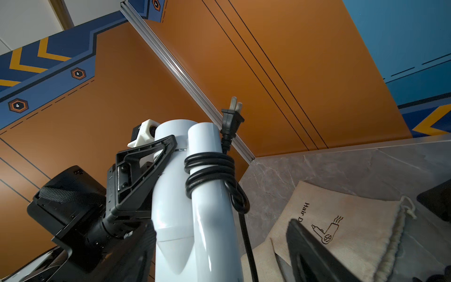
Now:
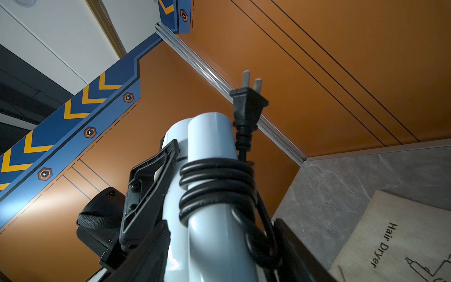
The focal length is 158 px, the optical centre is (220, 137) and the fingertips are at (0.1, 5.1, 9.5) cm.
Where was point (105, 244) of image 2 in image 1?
[64, 220]
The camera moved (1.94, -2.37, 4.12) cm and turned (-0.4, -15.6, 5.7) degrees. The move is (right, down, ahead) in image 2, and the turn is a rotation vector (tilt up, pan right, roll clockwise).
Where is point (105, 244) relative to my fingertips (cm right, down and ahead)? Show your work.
Match in image 1: (64, 220)
Lens distortion: small, but non-square pixels can throw off triangulation
Depth ~ 19.5 cm
Right of the camera ~ -14.2 cm
Down from the camera ~ 12.3 cm
From the fingertips = (right, down, depth) - fingertips = (-14.2, 12.3, 19.5) - (0.1, 5.1, 9.5) = (-14.3, 7.2, 10.0) cm
Would the fingertips close on that exact spot? no
